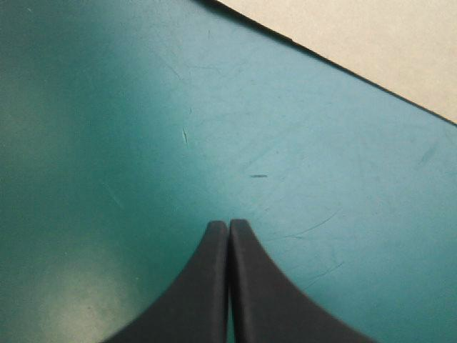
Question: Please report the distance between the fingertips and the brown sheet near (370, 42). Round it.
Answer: ~7in

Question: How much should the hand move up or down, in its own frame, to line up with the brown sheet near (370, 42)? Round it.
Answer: up by 2in

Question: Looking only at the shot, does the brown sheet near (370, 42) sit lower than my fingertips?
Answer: no

